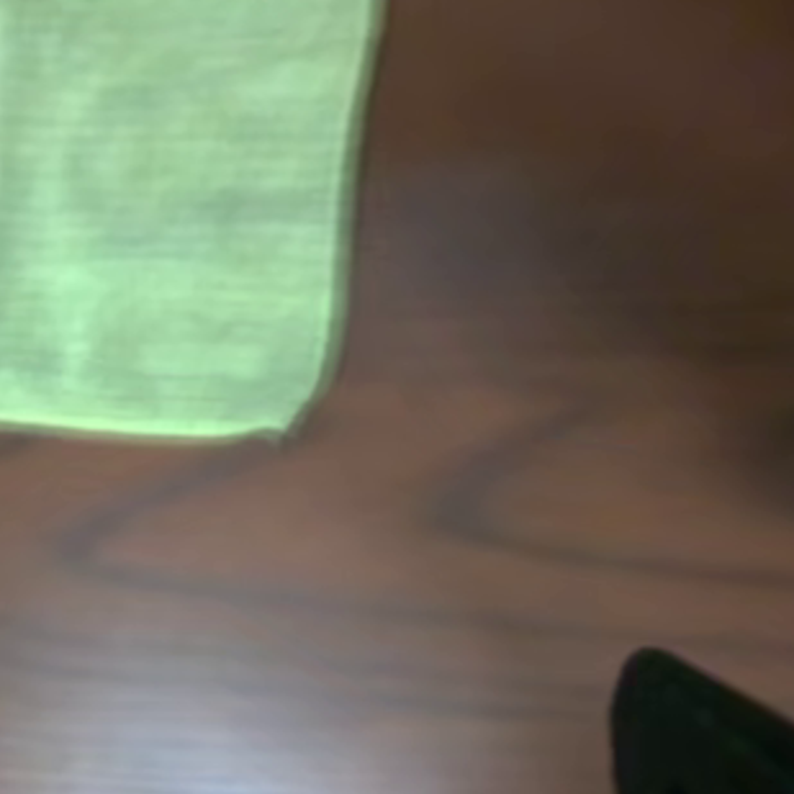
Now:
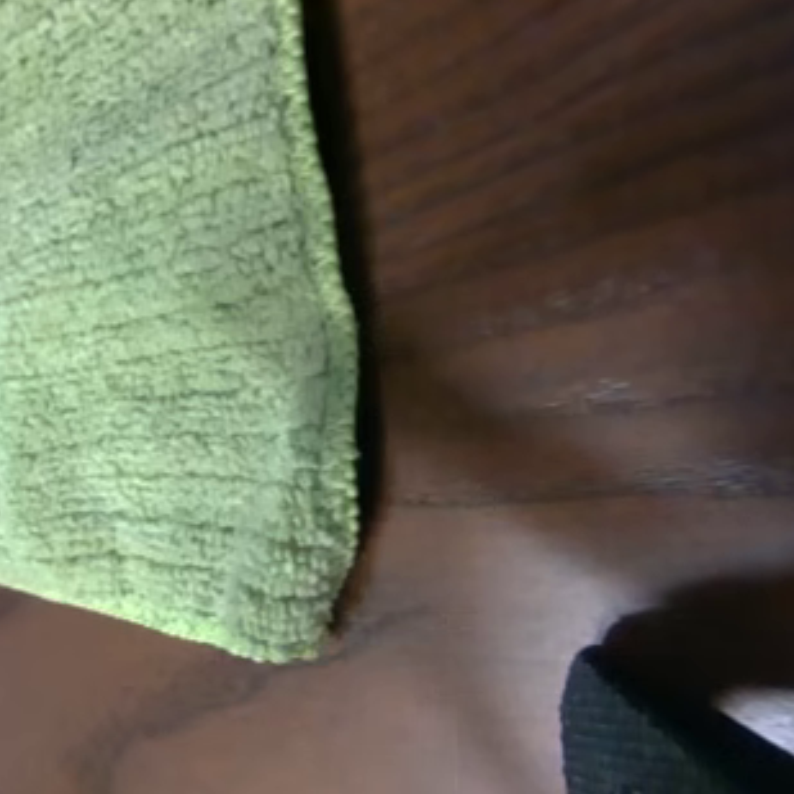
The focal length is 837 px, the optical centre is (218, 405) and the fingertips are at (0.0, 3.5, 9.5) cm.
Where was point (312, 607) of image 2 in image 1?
[299, 415]
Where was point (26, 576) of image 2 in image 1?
[80, 410]
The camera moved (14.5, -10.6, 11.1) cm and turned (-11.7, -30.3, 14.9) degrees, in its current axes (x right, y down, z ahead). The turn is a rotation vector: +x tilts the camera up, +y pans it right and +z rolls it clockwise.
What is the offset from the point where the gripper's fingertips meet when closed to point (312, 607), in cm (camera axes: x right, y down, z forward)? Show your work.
Match in image 1: (299, 415)
Lens distortion: small
Without the rotation = (299, 415) rotated by (11.7, 30.3, -14.9) degrees = (800, 126)
Parallax in x = 800 - 312 = 488 px
Pixels from centre = 800 - 218 = 582 px
Depth = (focal length × move right - pixels from centre × move ahead) / parallax = (837 × 14.5 - 582 × 11.1) / 488 = (12136.5 - 6460.2) / 488 = 5676.3 / 488 = 11.6 cm
Right of the camera = (x - centre x) × depth / focal length = (312 - 218) × 11.6 / 837 = 1.3 cm
Down from the camera = (y - centre y) × depth / focal length = (607 - 405) × 11.6 / 837 = 2.8 cm
From the fingertips = (right, down, depth) - fingertips = (1.3, 2.8, 11.6) - (0.0, 3.5, 9.5) = (1.3, -0.7, 2.1) cm
Between the fingers? no
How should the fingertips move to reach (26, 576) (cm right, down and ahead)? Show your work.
Match in image 1: (80, 410)
Lens distortion: small
Without the rotation = (80, 410) rotated by (11.7, 30.3, -14.9) degrees = (518, 207)
Parallax in x = 518 - 26 = 492 px
Pixels from centre = 518 - 218 = 300 px
Depth = (focal length × move right - pixels from centre × move ahead) / parallax = (837 × 14.5 - 300 × 11.1) / 492 = (12136.5 - 3330) / 492 = 8806.5 / 492 = 17.9 cm
Right of the camera = (x - centre x) × depth / focal length = (26 - 218) × 17.9 / 837 = -4.1 cm
Down from the camera = (y - centre y) × depth / focal length = (576 - 405) × 17.9 / 837 = 3.7 cm
From the fingertips = (right, down, depth) - fingertips = (-4.1, 3.7, 17.9) - (0.0, 3.5, 9.5) = (-4.1, 0.2, 8.4) cm
Between the fingers? no
